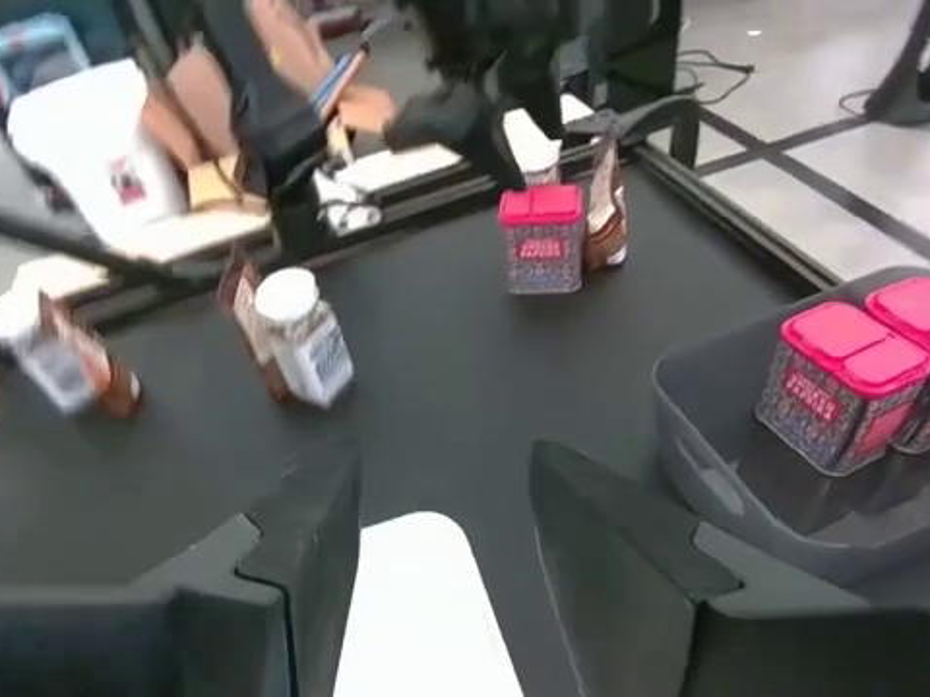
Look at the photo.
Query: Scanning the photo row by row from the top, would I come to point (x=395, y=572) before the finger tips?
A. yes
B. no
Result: B
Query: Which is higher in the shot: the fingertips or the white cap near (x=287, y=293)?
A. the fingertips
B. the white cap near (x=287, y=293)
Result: B
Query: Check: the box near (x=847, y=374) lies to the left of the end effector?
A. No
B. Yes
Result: A
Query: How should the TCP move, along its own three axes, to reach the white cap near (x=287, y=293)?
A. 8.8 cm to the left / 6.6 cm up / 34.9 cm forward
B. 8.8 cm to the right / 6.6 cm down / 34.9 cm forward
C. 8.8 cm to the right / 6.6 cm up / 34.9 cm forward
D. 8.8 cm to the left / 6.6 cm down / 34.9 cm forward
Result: D
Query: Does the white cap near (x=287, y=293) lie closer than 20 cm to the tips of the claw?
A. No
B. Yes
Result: A
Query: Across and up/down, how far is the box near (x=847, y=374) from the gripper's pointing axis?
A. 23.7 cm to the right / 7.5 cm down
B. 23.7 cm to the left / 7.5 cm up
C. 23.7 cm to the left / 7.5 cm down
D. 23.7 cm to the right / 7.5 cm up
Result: A
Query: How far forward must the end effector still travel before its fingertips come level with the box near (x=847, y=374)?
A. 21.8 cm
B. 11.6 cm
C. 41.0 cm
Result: A
